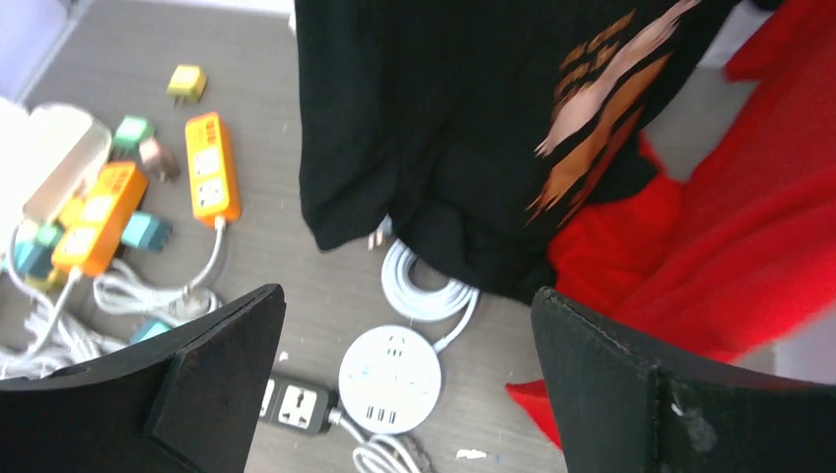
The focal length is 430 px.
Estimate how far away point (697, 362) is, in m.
0.080
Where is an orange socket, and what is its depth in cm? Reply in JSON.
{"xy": [88, 245], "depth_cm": 51.3}
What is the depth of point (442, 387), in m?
0.465
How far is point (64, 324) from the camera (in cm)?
49.9
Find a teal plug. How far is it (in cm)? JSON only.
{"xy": [146, 232], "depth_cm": 54.7}
